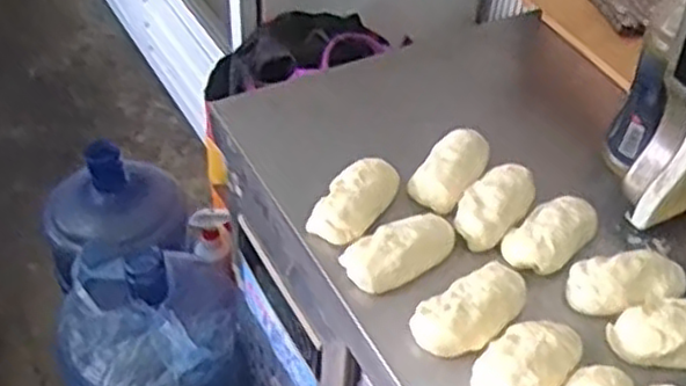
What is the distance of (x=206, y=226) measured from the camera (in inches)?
58.98

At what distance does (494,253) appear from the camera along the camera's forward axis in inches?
29.10

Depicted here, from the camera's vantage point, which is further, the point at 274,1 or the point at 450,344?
the point at 274,1

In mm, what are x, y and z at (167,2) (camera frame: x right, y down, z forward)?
(-410, -444, 1916)

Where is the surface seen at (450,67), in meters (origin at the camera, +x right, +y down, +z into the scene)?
(0.127, -0.149, 0.968)

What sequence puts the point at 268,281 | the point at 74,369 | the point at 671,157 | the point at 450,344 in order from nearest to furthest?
the point at 450,344, the point at 671,157, the point at 268,281, the point at 74,369

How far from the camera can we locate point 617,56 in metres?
0.86

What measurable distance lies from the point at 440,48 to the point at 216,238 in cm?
70.1

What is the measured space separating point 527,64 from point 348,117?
236 millimetres

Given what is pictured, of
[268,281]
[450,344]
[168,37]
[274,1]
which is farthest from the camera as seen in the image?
[168,37]

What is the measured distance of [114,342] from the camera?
1.11 metres

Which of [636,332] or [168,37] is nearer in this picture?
[636,332]

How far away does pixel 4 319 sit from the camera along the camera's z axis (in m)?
1.67

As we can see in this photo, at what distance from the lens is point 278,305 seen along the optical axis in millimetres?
919

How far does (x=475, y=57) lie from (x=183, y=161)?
1.10 metres

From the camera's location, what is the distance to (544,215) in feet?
2.41

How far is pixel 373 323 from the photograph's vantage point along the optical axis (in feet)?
2.31

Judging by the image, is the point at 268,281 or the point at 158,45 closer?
the point at 268,281

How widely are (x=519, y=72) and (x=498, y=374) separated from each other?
0.47 metres

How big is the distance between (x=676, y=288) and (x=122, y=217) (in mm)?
916

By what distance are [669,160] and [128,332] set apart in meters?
0.73

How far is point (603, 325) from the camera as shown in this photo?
2.240ft

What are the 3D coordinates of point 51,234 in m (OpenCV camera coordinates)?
(-0.495, 0.071, 1.390)
